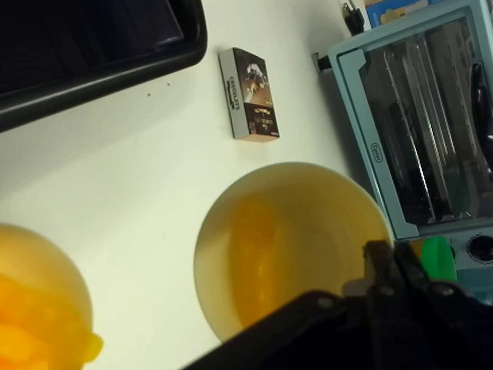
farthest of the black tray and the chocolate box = the chocolate box
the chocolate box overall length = 8 centimeters
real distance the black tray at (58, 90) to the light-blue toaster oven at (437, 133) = 44 centimeters
